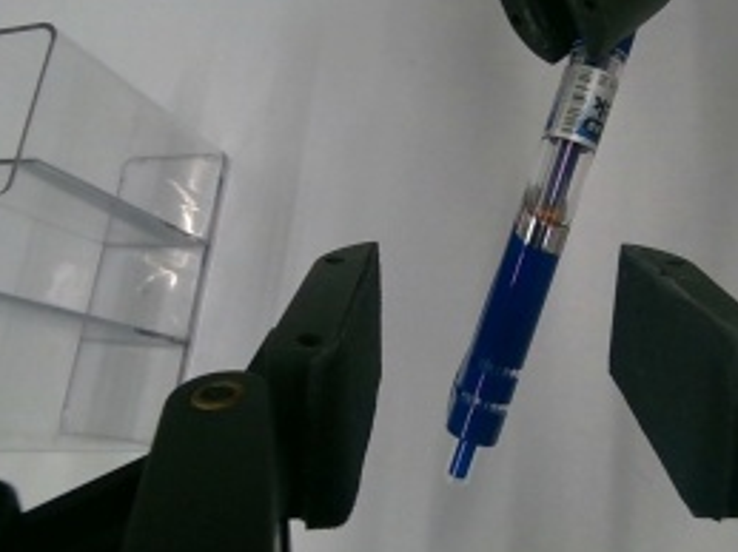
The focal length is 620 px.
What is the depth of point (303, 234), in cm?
24.4
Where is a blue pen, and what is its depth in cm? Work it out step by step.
Pixel: (485, 379)
Endpoints: (452, 477), (596, 60)
Apparent size = √((596 − 452)² + (477 − 60)²) = 441 px
Actual size ≈ 9.5 cm
Depth = focal length × actual size / apparent size = 620 × 9.5 / 441 = 13.4 cm
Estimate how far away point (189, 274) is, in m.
0.25
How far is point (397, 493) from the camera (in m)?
0.21
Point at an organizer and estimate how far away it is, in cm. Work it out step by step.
Pixel: (41, 183)
Endpoints: (39, 27), (39, 448)
Apparent size = 448 − 27 = 421 px
Actual size ≈ 13.0 cm
Depth = focal length × actual size / apparent size = 620 × 13.0 / 421 = 19.1 cm
